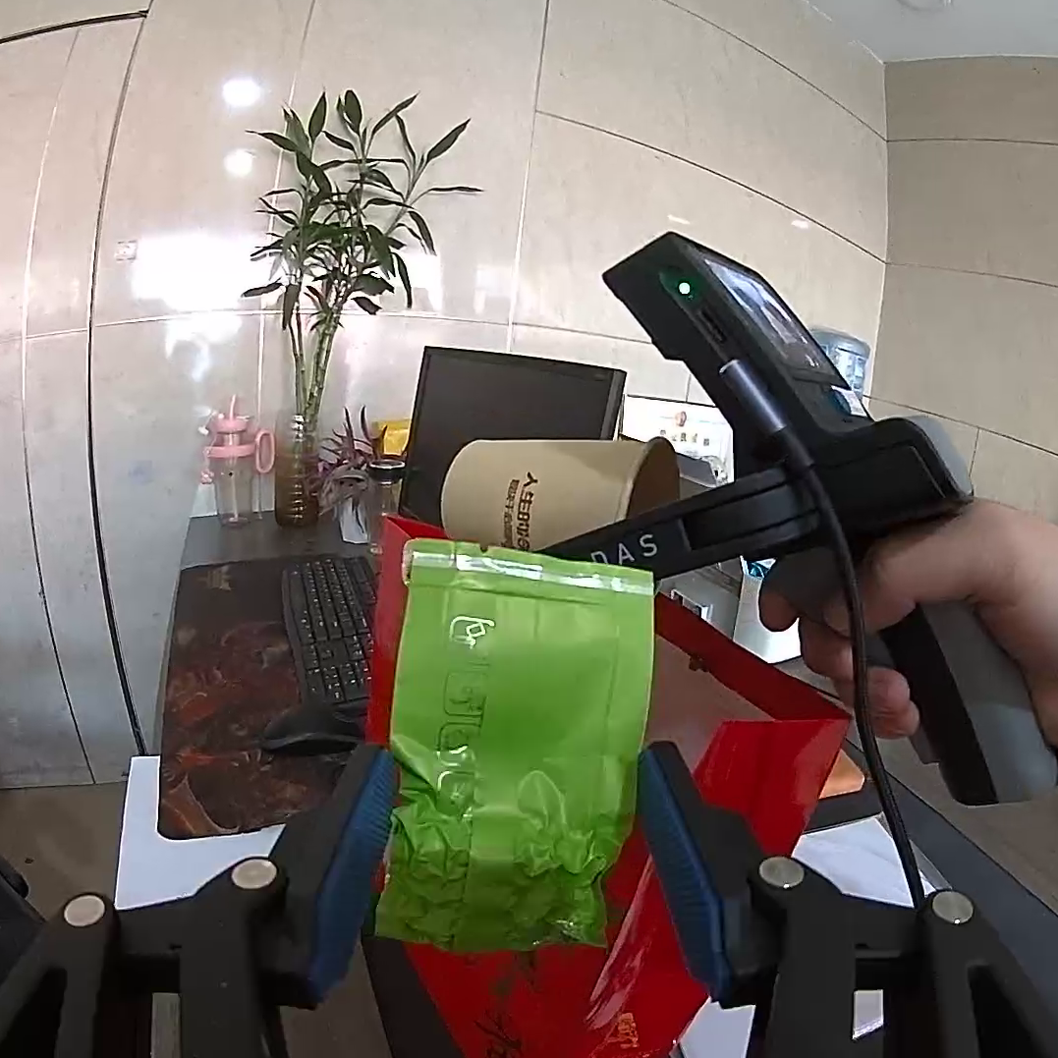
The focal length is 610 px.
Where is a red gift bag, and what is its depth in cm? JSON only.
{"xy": [557, 1029], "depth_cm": 21.6}
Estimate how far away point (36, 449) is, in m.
1.01
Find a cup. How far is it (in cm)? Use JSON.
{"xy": [529, 497], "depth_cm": 22.9}
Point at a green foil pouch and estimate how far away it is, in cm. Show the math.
Pixel: (525, 656)
Opposite edges: (390, 740), (635, 761)
Size in the image = sqrt((635 - 390)^2 + (761 - 740)^2) = 246 px
Physical size ≈ 4.7 cm
Depth = focal length * physical size / size in the image = 610 * 4.7 / 246 = 11.7 cm
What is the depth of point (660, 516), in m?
0.16
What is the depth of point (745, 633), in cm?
85.5
